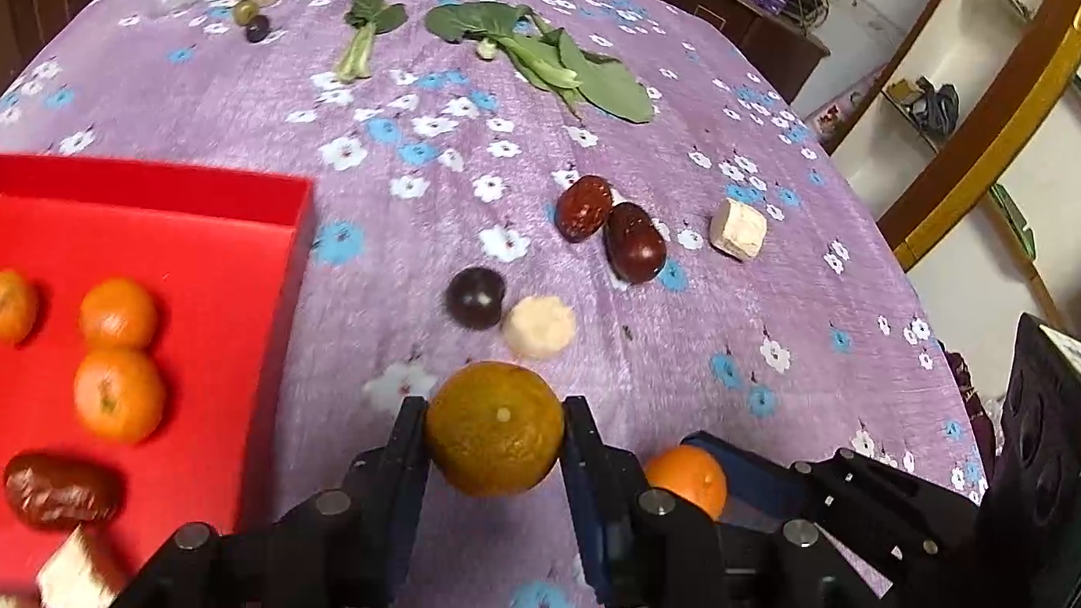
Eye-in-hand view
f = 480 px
Prompt: With the origin at the tangerine at column 121, row 395 and x increasing to the right in the image, is the dark round fruit at column 478, row 289's x coordinate negative or positive?
Response: Positive.

Prompt: Does the part of the red tray at column 217, row 243 fall inside the right half of the frame?
Response: No.

Prompt: Suppose the dark round fruit at column 478, row 289 is to be moved into the tangerine at column 121, row 395's column of the photo. Is the needed shift toward the left?
Response: Yes.

